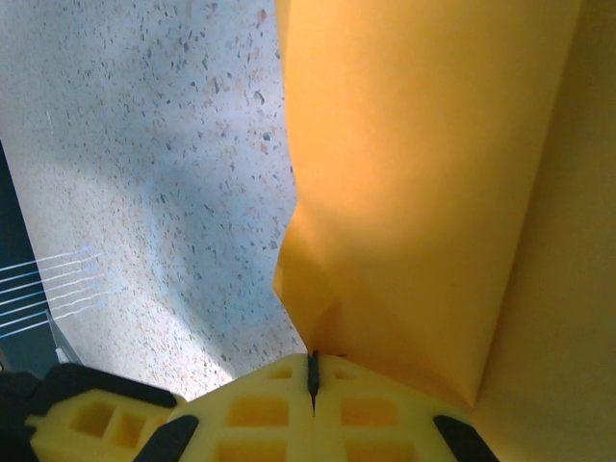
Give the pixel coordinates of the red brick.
The camera can't see the red brick from here.
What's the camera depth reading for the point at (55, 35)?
roughly 222 millimetres
